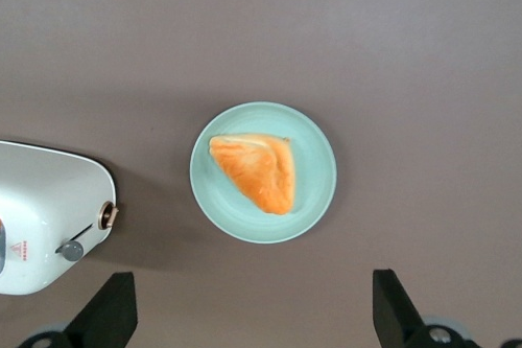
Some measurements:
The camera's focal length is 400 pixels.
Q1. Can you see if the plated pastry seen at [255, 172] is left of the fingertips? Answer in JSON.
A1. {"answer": true}

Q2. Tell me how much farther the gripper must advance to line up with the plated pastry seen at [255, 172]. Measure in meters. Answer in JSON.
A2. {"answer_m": 0.366}

